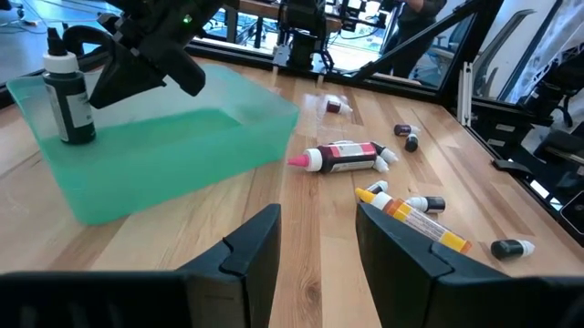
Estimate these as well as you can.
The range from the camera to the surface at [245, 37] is 2.737 meters.
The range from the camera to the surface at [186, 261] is 0.240 meters.
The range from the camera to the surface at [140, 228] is 0.258 meters.
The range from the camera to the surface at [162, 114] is 0.426 meters.
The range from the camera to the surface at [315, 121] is 0.510 meters.
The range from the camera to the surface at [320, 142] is 0.450 meters.
